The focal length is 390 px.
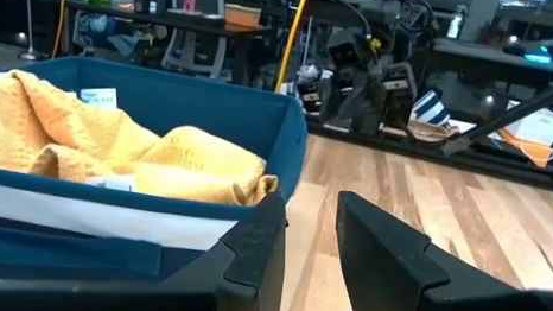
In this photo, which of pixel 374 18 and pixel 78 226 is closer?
pixel 78 226

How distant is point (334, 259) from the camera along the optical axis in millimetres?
393

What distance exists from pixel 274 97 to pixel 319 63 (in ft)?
0.59

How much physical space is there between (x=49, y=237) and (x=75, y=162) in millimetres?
45

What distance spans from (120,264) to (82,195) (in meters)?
0.05

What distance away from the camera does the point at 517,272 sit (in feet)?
1.47

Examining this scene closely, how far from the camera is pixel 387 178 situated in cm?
63.3

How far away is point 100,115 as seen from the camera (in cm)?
35.7

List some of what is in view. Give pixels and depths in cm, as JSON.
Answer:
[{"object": "towel", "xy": [84, 140], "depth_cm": 27.0}]

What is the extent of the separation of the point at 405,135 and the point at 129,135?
0.56 metres

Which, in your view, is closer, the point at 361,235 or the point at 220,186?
the point at 361,235

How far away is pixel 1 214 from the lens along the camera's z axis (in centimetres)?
20.8

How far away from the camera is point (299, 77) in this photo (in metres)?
0.63

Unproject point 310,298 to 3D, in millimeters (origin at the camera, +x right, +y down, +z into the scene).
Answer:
(29, 124, 337)

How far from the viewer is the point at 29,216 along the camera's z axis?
0.679ft

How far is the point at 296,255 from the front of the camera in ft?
1.28

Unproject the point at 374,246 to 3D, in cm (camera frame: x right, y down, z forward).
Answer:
(1.9, 1.7, 7.5)

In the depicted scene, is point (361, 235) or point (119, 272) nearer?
point (361, 235)
